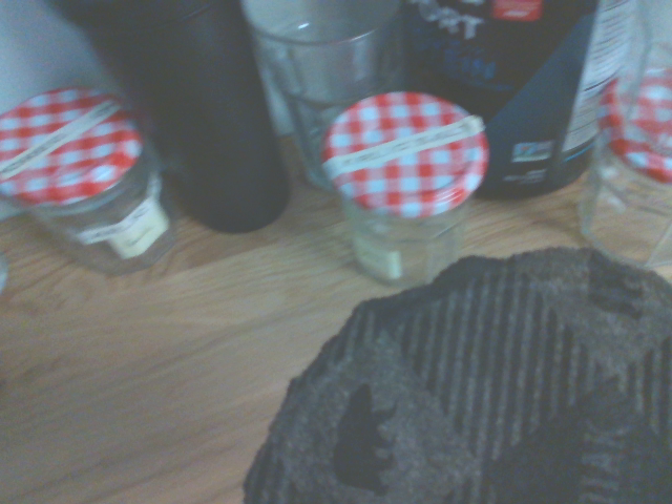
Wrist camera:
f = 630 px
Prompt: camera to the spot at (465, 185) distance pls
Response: 28.6 centimetres

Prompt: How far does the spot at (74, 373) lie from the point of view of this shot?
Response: 35.1 centimetres

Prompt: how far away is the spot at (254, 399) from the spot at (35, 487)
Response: 11.5 centimetres

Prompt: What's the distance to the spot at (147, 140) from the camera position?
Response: 35.9 centimetres

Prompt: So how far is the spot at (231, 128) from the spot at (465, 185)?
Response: 12.8 centimetres

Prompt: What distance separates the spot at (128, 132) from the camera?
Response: 33.7 centimetres

